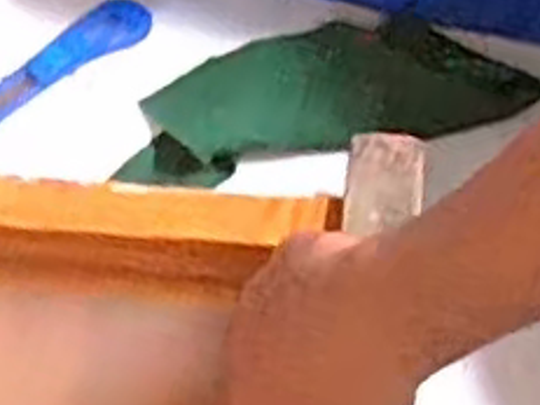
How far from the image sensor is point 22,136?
2.339 feet

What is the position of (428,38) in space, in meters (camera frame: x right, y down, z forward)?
(0.086, -0.088, 0.701)

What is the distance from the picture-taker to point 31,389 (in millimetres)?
664

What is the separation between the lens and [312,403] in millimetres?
518

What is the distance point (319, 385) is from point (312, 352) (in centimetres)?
1.3

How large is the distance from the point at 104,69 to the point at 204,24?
0.06 metres

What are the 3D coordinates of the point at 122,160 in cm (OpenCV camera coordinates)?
(-7.9, -2.3, 70.5)

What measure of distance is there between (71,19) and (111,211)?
14.2cm

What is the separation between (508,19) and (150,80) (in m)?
0.20

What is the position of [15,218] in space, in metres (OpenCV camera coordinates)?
(-0.127, 0.008, 0.652)

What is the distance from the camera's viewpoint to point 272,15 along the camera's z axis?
28.04 inches

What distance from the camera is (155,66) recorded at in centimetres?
71.8

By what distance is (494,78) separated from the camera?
684 millimetres

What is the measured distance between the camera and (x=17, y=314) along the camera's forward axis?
0.67 meters

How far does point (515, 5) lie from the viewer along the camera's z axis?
676mm

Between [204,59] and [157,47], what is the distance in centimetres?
2.8

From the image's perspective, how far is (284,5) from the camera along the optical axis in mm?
711
